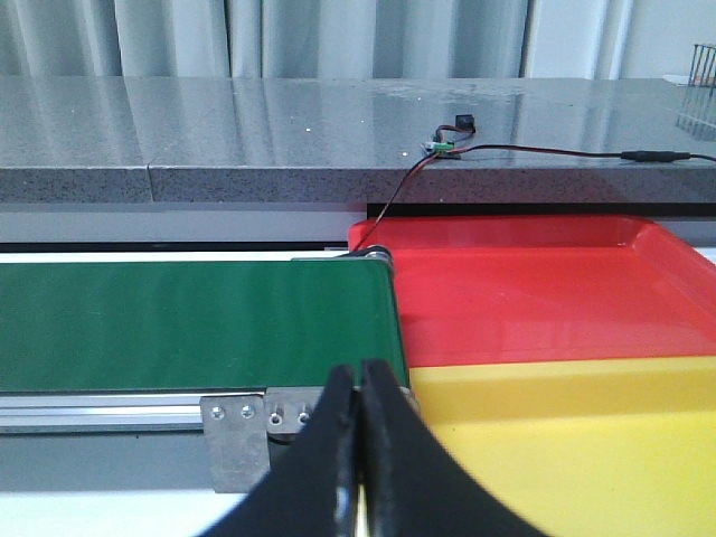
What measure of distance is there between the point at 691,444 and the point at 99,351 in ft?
1.189

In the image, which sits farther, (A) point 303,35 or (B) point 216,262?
(A) point 303,35

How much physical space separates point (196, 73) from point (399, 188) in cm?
74.8

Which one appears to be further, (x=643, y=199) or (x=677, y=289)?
(x=643, y=199)

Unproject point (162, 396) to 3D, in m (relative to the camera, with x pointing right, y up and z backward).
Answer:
(-0.100, -0.073, -0.288)

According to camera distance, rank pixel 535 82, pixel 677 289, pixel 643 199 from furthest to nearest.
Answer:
pixel 535 82
pixel 643 199
pixel 677 289

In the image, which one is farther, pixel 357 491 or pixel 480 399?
pixel 480 399

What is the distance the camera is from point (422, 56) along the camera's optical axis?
118.3 centimetres

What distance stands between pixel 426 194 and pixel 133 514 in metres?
0.385

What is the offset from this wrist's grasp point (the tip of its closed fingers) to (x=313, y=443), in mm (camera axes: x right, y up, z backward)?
(-9, 4, 35)

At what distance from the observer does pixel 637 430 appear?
355 mm

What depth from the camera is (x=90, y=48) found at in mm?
1121

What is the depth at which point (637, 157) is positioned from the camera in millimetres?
577

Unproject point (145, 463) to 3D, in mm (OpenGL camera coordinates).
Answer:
(-123, -122, -327)

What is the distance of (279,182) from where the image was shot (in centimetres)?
56.2

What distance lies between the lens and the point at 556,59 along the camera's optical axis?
115.0 cm

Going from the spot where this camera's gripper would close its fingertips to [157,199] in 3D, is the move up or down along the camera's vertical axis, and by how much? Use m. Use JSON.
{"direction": "up", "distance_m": 0.089}

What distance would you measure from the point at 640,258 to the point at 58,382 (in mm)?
542

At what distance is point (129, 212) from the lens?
584 millimetres

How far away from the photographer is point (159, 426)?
0.296m

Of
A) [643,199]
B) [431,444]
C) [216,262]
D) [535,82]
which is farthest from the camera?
[535,82]

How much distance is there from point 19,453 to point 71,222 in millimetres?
331

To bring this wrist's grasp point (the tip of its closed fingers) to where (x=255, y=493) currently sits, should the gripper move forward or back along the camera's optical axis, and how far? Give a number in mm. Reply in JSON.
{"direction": "back", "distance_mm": 47}

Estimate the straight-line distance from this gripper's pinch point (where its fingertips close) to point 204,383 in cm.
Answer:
19.8

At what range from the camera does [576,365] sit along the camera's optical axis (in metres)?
0.366

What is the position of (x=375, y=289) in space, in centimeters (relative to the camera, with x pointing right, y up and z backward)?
(1.4, -2.3, -38.3)
